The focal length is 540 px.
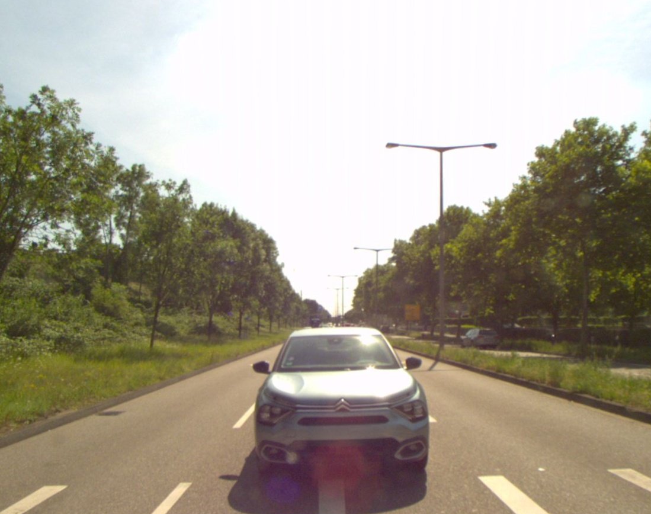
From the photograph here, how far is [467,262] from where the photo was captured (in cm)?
4278

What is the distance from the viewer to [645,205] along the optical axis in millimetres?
25987

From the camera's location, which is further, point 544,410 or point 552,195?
point 552,195

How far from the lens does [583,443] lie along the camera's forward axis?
697 centimetres

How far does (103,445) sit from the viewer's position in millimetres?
7742

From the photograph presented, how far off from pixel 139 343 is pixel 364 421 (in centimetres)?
2598

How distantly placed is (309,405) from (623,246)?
2776cm

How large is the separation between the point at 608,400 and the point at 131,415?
8935mm

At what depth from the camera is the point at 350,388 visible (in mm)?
5487

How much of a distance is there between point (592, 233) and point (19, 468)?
1178 inches

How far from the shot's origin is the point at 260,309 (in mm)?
59161

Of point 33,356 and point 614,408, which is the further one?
point 33,356

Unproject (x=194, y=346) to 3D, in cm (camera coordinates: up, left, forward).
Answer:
(-541, 774, 3119)

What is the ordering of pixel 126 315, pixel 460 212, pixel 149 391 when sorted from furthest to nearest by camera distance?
1. pixel 460 212
2. pixel 126 315
3. pixel 149 391

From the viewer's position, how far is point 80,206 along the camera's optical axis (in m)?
13.7

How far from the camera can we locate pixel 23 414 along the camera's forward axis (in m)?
8.82

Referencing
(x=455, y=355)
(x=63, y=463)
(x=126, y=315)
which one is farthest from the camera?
(x=126, y=315)

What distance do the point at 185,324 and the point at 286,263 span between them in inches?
562

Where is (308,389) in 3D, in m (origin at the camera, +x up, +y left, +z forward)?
(-1.43, 0.18, 5.62)

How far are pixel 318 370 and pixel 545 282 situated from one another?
44.1 m

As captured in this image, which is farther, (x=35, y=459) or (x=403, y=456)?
(x=35, y=459)

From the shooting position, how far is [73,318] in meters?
24.6

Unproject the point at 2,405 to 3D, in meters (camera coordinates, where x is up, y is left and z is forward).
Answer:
(-2.78, 6.02, 9.63)
